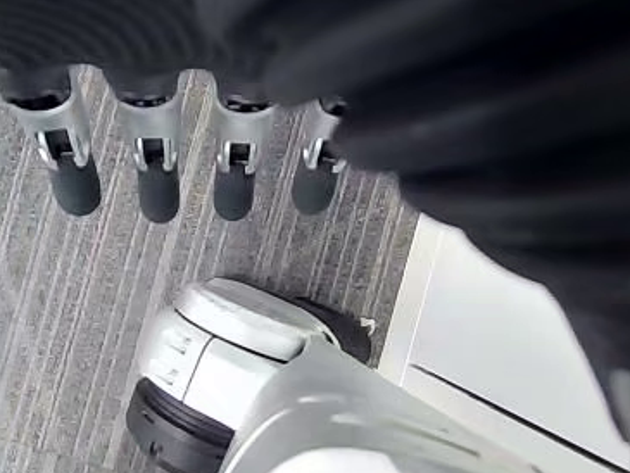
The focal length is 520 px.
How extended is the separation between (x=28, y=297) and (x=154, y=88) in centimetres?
45.0

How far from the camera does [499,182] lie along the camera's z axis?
0.07 metres

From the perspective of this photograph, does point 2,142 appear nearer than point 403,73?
No

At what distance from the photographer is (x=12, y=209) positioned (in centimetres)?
48.4

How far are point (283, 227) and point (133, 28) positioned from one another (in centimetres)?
44.8

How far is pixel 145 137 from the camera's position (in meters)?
0.16

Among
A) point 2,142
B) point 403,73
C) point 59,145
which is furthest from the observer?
point 2,142

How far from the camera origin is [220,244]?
0.52 m

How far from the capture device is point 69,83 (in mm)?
117

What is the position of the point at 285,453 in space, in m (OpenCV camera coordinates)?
(-0.008, 0.053, 0.131)

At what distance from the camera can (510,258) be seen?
0.08m

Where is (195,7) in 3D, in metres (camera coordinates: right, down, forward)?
(-0.017, -0.033, 0.072)

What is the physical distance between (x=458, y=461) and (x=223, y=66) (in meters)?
0.10

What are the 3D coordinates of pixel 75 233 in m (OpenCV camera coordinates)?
(-0.240, -0.002, 0.496)

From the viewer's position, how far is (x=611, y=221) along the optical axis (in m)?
0.07

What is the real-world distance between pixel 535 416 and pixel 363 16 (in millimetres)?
308

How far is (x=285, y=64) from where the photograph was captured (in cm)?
7.7

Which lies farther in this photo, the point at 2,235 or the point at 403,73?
the point at 2,235

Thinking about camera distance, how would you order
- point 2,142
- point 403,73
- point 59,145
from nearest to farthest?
point 403,73
point 59,145
point 2,142

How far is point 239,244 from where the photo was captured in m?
0.52

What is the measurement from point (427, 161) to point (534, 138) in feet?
0.05

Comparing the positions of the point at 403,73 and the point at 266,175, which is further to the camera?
the point at 266,175

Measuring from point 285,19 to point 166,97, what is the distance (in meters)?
0.08
